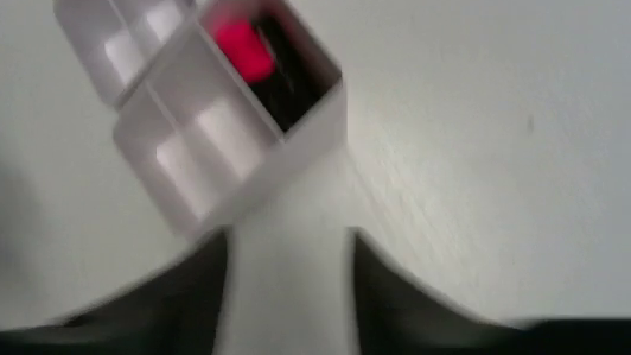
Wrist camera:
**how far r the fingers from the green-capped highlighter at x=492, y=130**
This image doesn't seem to have a green-capped highlighter in it.

**How much farther forward along the tool axis is the containers at x=167, y=146 than the fingertips?**
18.7 cm in the pointing direction.

